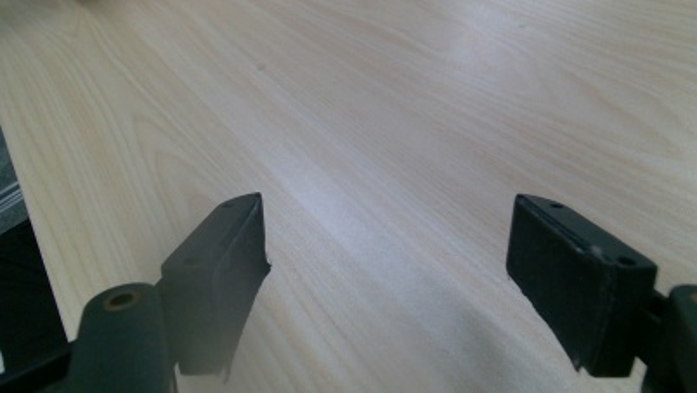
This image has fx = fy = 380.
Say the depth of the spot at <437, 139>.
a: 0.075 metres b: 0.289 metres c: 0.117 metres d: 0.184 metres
d
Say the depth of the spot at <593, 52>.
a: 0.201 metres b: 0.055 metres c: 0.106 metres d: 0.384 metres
a
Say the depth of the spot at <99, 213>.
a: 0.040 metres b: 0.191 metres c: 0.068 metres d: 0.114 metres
b
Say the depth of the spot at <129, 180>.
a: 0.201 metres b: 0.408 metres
a
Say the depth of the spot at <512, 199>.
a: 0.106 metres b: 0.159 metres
b
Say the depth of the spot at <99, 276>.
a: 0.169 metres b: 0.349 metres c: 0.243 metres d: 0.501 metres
a
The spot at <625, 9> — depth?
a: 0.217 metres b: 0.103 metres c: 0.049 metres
a
